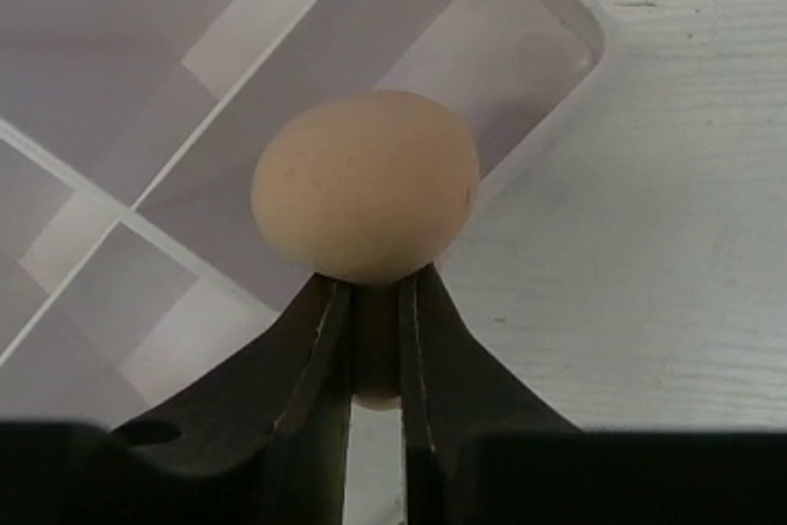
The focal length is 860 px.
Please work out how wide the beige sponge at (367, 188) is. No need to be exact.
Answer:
3 cm
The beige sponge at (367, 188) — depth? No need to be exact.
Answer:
13 cm
